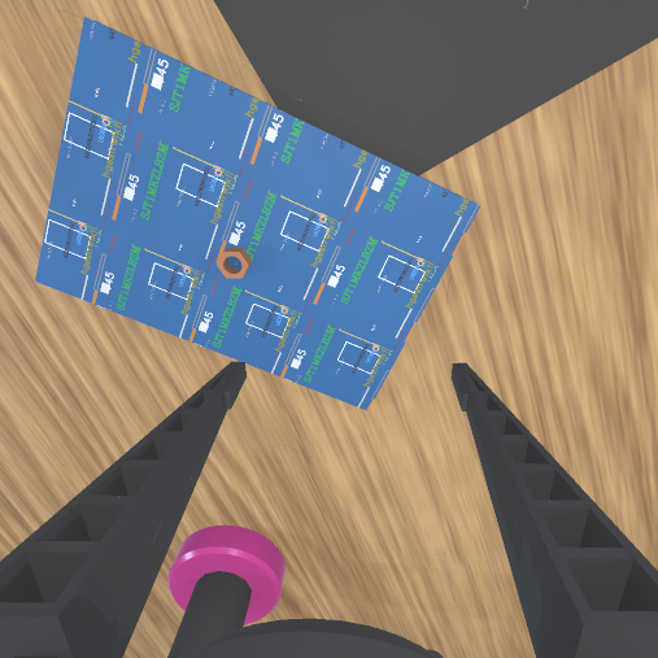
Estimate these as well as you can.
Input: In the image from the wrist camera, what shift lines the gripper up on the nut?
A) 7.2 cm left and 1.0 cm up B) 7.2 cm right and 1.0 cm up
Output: A
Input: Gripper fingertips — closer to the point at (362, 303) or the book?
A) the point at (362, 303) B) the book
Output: A
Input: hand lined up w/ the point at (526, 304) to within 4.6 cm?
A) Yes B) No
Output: B
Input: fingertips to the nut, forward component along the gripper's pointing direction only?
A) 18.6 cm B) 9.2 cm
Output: B
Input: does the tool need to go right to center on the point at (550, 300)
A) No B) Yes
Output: B
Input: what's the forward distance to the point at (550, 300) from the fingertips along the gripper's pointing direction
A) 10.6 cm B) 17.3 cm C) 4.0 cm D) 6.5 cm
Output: A
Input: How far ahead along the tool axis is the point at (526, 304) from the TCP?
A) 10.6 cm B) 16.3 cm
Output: A
